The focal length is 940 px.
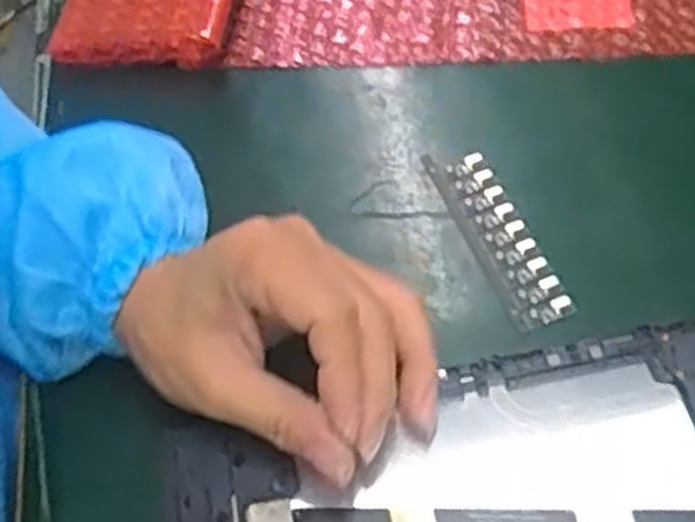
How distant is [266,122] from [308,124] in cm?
2.1

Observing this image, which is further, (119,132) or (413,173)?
(413,173)

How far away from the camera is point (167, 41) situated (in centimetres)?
46.0

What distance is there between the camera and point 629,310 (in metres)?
0.377

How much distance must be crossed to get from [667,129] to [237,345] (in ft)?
0.695

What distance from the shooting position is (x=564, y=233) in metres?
0.398

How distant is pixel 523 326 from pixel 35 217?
7.67 inches

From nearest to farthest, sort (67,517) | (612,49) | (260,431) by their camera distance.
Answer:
1. (260,431)
2. (67,517)
3. (612,49)

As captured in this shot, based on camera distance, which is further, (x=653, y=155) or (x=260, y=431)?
(x=653, y=155)

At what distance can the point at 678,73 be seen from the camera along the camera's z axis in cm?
43.5

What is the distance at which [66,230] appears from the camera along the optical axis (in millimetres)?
347

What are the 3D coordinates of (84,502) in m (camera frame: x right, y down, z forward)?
(-0.112, 0.103, 0.398)

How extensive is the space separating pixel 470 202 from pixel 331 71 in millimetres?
102

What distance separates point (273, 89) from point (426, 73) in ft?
0.244

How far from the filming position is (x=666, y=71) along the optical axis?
43.7 centimetres

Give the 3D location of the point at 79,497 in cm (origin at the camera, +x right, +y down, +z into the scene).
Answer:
(-11.4, 10.1, 39.8)

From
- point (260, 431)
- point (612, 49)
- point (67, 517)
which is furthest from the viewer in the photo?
point (612, 49)

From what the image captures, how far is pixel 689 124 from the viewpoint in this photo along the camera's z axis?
41.8cm

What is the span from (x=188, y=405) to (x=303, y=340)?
49 millimetres

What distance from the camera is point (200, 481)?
1.112ft

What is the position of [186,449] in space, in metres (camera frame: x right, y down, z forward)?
(-0.060, 0.070, 0.347)

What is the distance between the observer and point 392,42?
0.468m

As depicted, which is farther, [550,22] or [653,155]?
[550,22]
